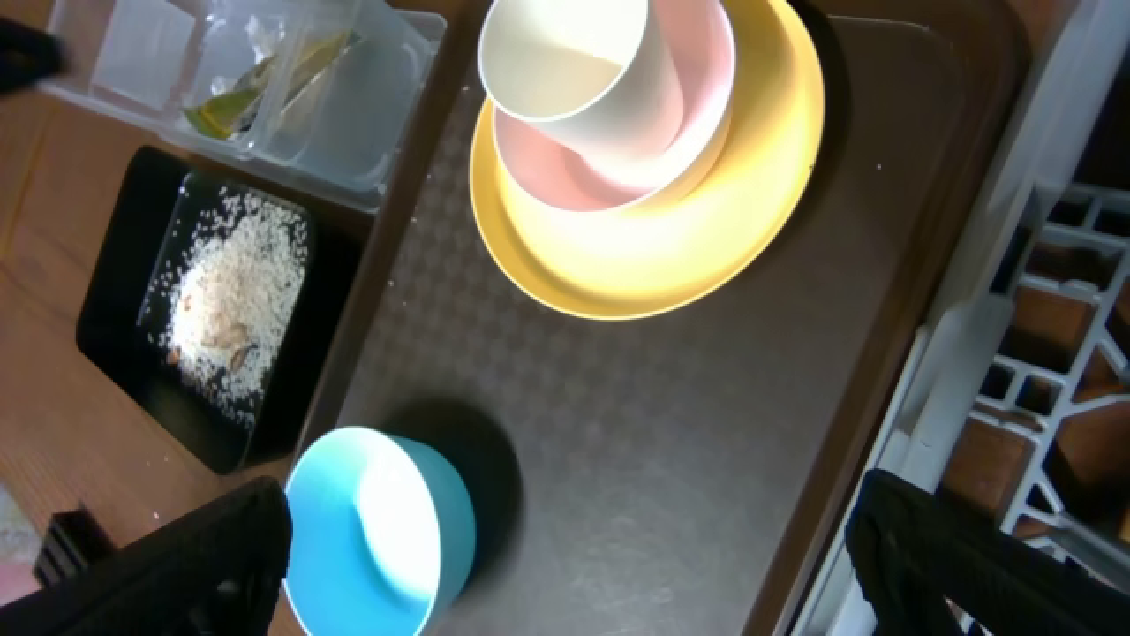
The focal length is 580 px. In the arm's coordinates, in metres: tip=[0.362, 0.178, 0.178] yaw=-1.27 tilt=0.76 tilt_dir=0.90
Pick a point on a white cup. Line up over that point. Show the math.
White cup: at (574, 53)
Going straight down, the gripper lands at: (756, 460)
Error right in the image ≈ -0.048 m
Error up in the image ≈ 0.162 m
Image right, in the arm's axes = (cos(yaw), sin(yaw)) = (cos(-1.27), sin(-1.27)) = (0.296, -0.955)
Image up, in the arm's axes = (-sin(yaw), cos(yaw)) = (0.955, 0.296)
Move = error right × image right + error up × image up = -0.048 × (0.296, -0.955) + 0.162 × (0.955, 0.296) = (0.141, 0.094) m
Target = tip + move = (0.362, 0.178) + (0.141, 0.094) = (0.503, 0.272) m
Distance to move = √(0.141² + 0.094²) = 0.169 m
Already lined up (within 0.02 m)? 0.169 ≥ 0.02, so no
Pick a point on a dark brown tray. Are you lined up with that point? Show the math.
Dark brown tray: at (689, 417)
Going straight down, the gripper lands at: (756, 460)
Error right in the image ≈ -0.030 m
Error up in the image ≈ 0.019 m
Image right, in the arm's axes = (cos(yaw), sin(yaw)) = (cos(-1.27), sin(-1.27)) = (0.296, -0.955)
Image up, in the arm's axes = (-sin(yaw), cos(yaw)) = (0.955, 0.296)
Move = error right × image right + error up × image up = -0.030 × (0.296, -0.955) + 0.019 × (0.955, 0.296) = (0.009, 0.034) m
Target = tip + move = (0.362, 0.178) + (0.009, 0.034) = (0.371, 0.212) m
Distance to move = √(0.009² + 0.034²) = 0.035 m
Lined up (within 0.02 m)? 0.035 ≥ 0.02, so no
